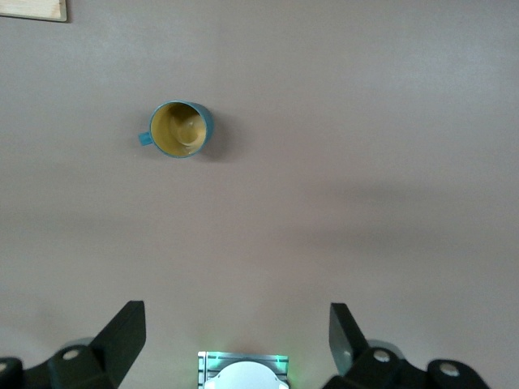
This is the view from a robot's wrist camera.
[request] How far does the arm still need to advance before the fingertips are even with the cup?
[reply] 15.6 inches.
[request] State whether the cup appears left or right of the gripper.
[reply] Left.
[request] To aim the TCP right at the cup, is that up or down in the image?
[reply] Up.
